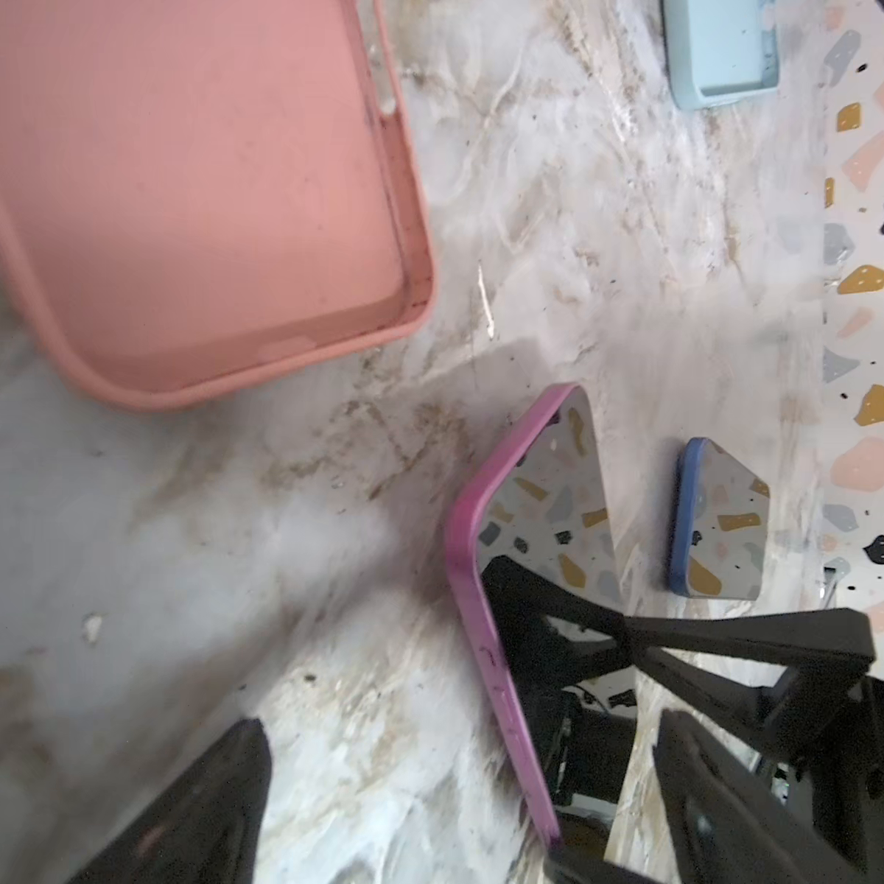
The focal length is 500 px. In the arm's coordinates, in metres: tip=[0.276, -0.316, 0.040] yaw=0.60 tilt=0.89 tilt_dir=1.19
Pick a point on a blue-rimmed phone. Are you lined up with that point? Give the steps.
Blue-rimmed phone: at (715, 520)
Spot straight below the gripper: (362, 699)
Error right in the picture ≈ 0.198 m
Error up in the picture ≈ 0.022 m
Picture right, in the arm's axes = (cos(yaw), sin(yaw)) = (cos(0.60), sin(0.60)) = (0.825, 0.565)
Picture up, in the arm's axes = (-sin(yaw), cos(yaw)) = (-0.565, 0.825)
Move = error right × picture right + error up × picture up = 0.198 × (0.825, 0.565) + 0.022 × (-0.565, 0.825) = (0.151, 0.130) m
New position = tip + move = (0.276, -0.316) + (0.151, 0.130) = (0.427, -0.186) m
Length of the move = √(0.151² + 0.130²) = 0.199 m
Lined up (within 0.02 m)? 0.199 ≥ 0.02, so no
